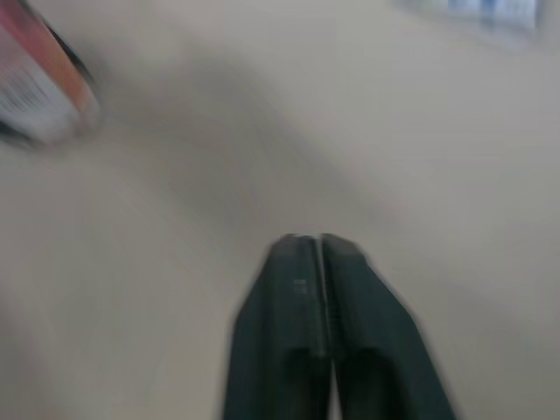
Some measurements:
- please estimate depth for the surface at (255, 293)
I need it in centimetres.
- ~6.9 cm.
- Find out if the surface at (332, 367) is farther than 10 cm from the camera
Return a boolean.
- False
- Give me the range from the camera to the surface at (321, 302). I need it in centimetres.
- ~6.6 cm.
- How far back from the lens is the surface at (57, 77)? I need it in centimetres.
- ~20.0 cm.
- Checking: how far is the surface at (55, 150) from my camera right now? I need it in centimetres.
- ~21.9 cm.
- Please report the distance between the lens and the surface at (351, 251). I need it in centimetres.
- ~7.7 cm.
